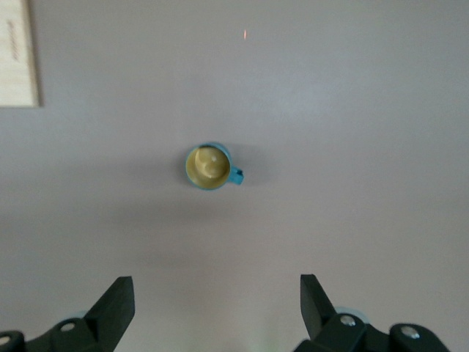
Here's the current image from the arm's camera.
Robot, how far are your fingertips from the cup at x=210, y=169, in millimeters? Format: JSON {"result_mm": 417}
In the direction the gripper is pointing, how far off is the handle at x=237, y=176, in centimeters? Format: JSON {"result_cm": 39.3}
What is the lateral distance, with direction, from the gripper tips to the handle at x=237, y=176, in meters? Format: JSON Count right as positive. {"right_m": 0.016}
